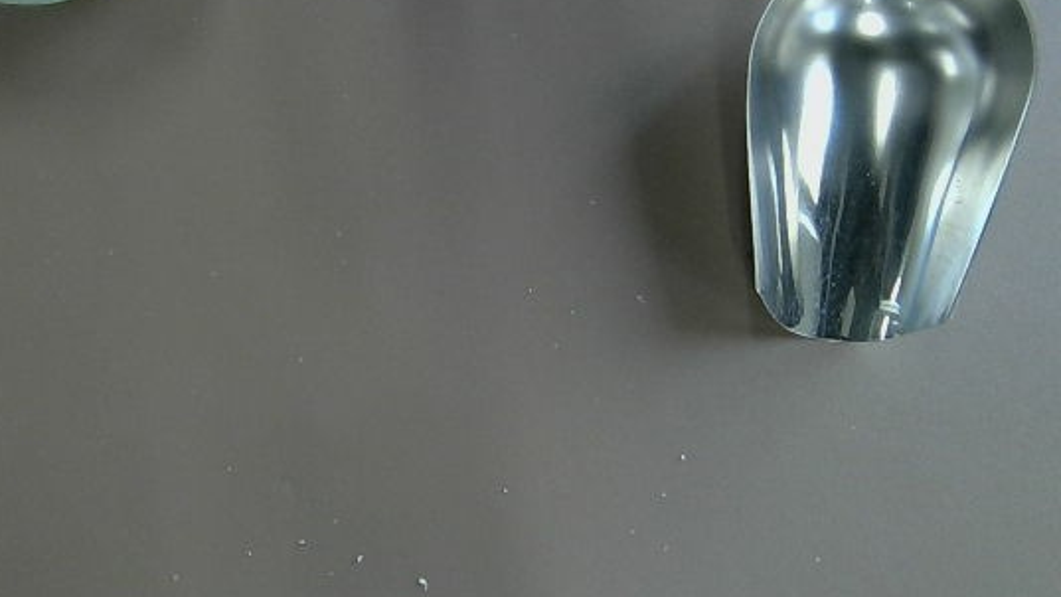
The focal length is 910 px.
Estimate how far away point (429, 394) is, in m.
0.370
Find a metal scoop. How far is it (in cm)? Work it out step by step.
Position in the image: (892, 58)
Endpoints: (762, 20), (1024, 108)
Apparent size = sqrt((1024 - 762)^2 + (108 - 20)^2) = 276 px
Actual size ≈ 9.5 cm
Distance = focal length * actual size / apparent size = 910 * 9.5 / 276 = 31.3 cm
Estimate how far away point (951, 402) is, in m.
0.346
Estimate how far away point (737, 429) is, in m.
0.354
